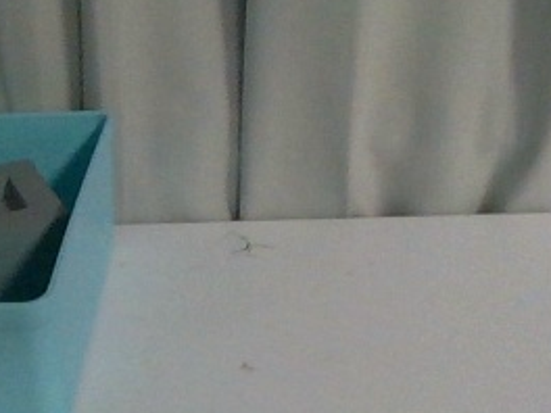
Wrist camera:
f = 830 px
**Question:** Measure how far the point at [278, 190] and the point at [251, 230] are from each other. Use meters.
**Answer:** About 0.037 m.

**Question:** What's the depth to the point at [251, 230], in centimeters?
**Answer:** About 64.4 cm.

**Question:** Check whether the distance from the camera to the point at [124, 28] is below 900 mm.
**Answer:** Yes.

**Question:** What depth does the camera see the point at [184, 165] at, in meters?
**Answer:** About 0.630 m.

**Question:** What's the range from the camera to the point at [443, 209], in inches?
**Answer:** About 26.3 in.

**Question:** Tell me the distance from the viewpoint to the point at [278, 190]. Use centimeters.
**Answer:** About 64.7 cm.

